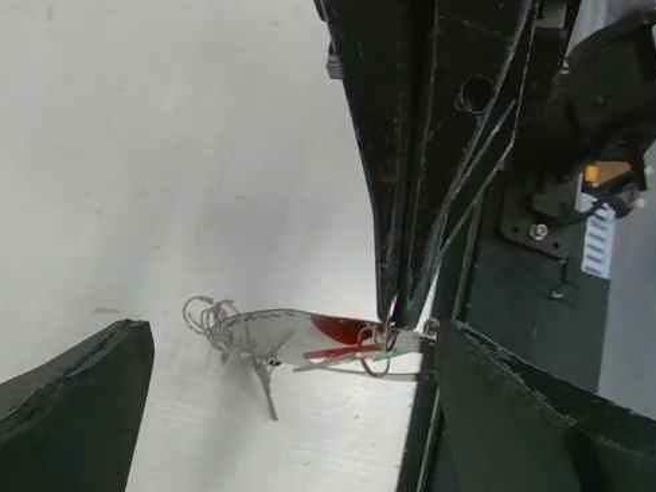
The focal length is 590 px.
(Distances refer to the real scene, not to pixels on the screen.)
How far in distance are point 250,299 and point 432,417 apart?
0.165 meters

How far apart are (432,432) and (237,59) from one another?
0.329m

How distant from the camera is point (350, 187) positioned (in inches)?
18.55

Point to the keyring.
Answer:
[213, 316]

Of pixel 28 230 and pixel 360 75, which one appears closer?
pixel 360 75

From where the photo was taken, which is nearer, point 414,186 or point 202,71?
point 414,186

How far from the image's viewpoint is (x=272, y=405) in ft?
1.346

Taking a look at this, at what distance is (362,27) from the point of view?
149 millimetres

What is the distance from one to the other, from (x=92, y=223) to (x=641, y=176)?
0.404 m

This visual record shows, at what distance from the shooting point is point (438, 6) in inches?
5.48

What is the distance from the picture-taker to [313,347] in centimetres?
21.4

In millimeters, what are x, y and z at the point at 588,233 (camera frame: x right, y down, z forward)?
(231, -11, 532)

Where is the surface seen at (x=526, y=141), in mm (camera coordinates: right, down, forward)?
(172, -90, 519)

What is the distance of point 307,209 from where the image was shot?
456mm

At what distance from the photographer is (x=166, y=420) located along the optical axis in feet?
1.269

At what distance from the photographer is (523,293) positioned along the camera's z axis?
0.496 m

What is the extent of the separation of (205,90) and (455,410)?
381 millimetres

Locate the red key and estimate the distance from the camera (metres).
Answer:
(338, 330), 0.209 metres
